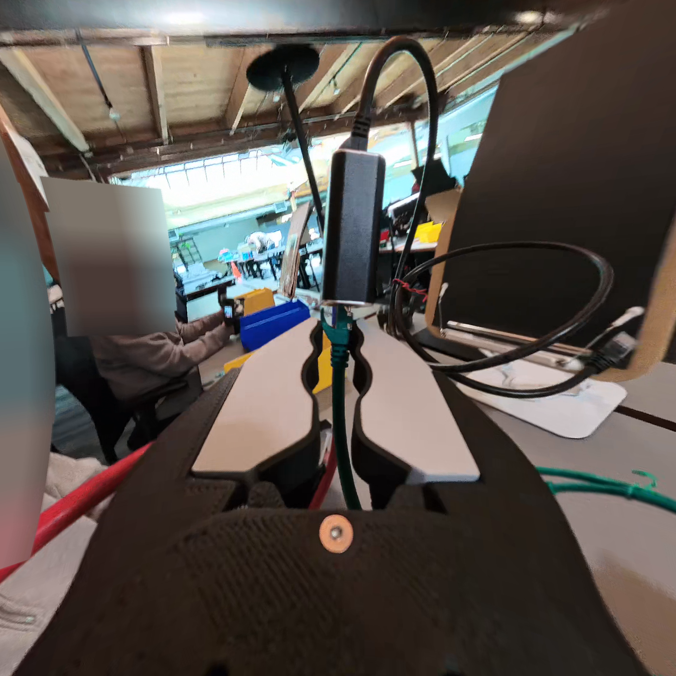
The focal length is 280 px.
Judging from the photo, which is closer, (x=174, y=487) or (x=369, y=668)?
(x=369, y=668)

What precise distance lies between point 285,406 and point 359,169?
9.0 centimetres

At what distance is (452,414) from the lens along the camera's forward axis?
3.15 inches

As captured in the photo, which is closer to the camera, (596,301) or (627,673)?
(627,673)

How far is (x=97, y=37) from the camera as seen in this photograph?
2563 mm

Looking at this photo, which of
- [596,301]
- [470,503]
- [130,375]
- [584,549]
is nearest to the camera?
[470,503]

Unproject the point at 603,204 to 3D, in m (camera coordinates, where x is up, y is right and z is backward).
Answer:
(0.162, 0.322, -0.343)

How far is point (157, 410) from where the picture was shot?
3.781ft

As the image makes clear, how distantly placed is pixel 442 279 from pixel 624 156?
27.1 cm

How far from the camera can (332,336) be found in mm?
124

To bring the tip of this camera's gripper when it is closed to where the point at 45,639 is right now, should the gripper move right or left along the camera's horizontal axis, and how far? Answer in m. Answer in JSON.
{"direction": "left", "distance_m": 0.043}

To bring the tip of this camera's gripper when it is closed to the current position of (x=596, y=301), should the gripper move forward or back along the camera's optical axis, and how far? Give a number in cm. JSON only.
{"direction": "forward", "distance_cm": 7.5}

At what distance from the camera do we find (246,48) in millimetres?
3723

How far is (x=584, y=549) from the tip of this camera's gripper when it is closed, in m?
0.384

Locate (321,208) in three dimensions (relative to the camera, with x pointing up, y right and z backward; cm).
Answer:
(81.8, -10.4, -179.8)

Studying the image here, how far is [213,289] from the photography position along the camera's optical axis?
390.6cm

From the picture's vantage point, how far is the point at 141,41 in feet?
8.581

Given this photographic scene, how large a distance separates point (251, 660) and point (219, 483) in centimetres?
3.0

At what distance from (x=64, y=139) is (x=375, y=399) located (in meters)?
6.832

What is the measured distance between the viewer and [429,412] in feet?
0.264

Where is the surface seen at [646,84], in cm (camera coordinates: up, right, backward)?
(29.2, 35.6, -32.7)

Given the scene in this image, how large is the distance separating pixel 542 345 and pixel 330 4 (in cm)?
307.2

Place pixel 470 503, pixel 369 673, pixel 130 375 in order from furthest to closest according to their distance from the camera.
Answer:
pixel 130 375, pixel 470 503, pixel 369 673

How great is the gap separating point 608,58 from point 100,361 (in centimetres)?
156.2

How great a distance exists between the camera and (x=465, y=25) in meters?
2.693

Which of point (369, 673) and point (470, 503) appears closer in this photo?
point (369, 673)

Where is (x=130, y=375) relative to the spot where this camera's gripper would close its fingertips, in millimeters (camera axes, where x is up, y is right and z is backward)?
(-154, -822, -978)
